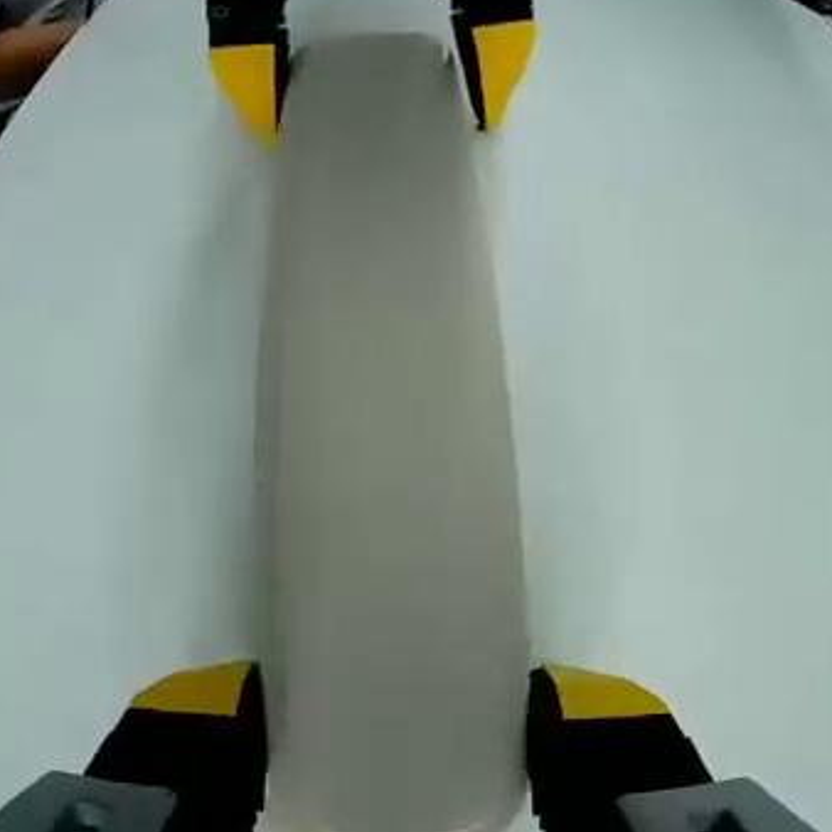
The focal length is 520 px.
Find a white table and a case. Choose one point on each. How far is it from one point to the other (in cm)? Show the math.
White table: at (729, 387), depth: about 13.8 cm
Case: at (385, 417), depth: about 10.1 cm
Difference across the image: about 10.5 cm
Depth difference = 13.8 - 10.1 = 3.7 cm
Total distance = sqrt(difference across the image^2 + depth difference^2) = sqrt(10.5^2 + 3.7^2) = 11.1 cm
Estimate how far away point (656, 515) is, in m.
0.129
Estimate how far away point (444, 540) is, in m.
0.096
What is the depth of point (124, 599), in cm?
12.4
